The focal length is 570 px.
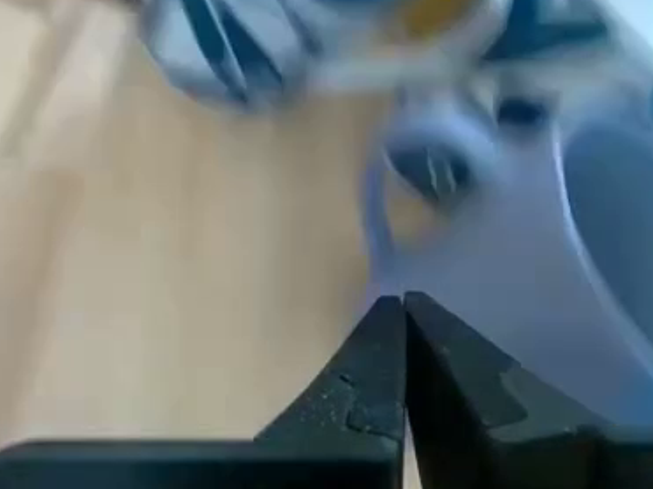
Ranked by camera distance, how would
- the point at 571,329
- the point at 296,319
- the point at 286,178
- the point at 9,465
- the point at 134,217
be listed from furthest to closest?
the point at 286,178, the point at 296,319, the point at 134,217, the point at 571,329, the point at 9,465

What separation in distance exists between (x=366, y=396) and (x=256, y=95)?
0.159m

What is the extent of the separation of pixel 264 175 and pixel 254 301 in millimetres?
97

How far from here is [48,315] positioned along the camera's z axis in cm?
29.0

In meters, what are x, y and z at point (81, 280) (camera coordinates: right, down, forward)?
(-0.130, 0.019, 0.306)

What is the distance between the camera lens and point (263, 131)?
420mm

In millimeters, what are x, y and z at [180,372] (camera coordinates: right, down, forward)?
(-79, 69, 313)

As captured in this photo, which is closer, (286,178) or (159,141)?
(159,141)

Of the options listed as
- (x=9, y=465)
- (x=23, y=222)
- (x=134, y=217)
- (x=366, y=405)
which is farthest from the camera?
(x=134, y=217)

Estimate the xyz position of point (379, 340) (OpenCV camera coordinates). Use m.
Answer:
(0.008, 0.014, 0.084)

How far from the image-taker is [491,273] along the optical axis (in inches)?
5.75

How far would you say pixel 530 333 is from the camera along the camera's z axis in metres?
0.137

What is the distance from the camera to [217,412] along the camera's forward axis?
0.315 metres

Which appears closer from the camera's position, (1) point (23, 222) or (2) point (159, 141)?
(1) point (23, 222)

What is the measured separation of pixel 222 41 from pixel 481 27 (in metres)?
0.083

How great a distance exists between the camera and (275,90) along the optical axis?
0.206m

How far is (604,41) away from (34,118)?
0.301 meters

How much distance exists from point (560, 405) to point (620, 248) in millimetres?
136

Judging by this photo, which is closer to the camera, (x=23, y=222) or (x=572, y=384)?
(x=572, y=384)

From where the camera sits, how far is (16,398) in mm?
268

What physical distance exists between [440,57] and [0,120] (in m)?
0.253

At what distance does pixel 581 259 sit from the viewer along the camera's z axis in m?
0.126

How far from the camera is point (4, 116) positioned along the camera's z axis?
321mm
